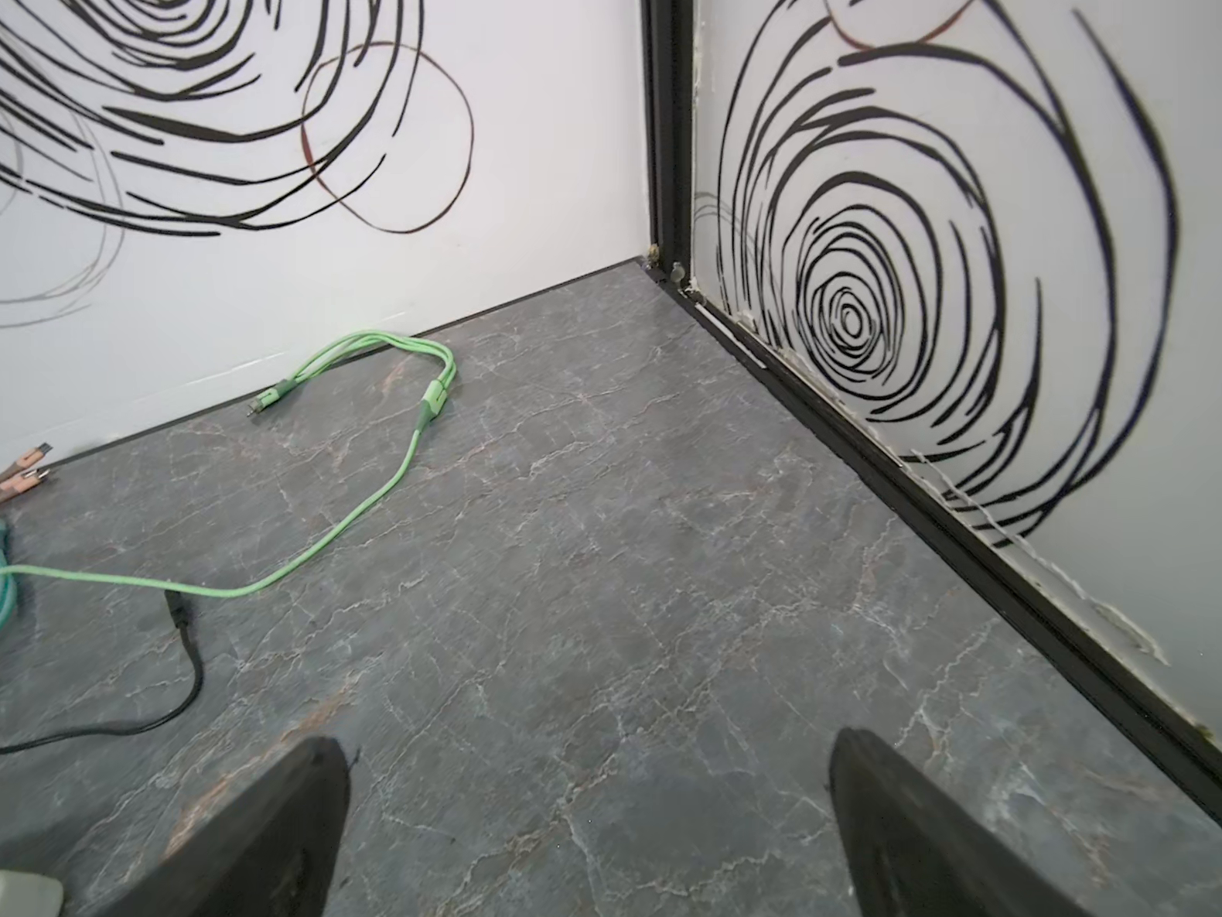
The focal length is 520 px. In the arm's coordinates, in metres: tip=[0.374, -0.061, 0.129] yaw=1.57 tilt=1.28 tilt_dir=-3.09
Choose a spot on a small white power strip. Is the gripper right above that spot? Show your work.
Small white power strip: at (28, 891)
Going straight down, the gripper lands at: (639, 887)
Gap right in the picture ≈ -0.218 m
Gap up in the picture ≈ 0.002 m
Picture right, in the arm's axes = (cos(yaw), sin(yaw)) = (cos(1.57), sin(1.57)) = (0.001, 1.000)
Picture up, in the arm's axes = (-sin(yaw), cos(yaw)) = (-1.000, 0.001)
Move = gap right × picture right + gap up × picture up = -0.218 × (0.001, 1.000) + 0.002 × (-1.000, 0.001) = (-0.002, -0.218) m
New position = tip + move = (0.374, -0.061) + (-0.002, -0.218) = (0.372, -0.279) m
Length of the move = √((-0.002)² + (-0.218)²) = 0.218 m
Lined up (within 0.02 m)? 0.218 ≥ 0.02, so no
